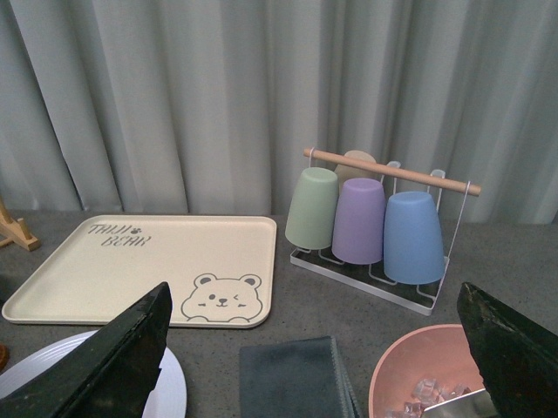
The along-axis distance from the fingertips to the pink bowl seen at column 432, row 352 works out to 150 mm.
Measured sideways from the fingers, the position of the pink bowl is 143 mm right.
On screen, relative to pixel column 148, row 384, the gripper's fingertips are higher.
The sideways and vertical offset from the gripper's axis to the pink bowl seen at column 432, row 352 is 143 mm right and 220 mm down.
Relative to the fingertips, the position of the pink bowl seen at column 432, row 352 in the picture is lower.
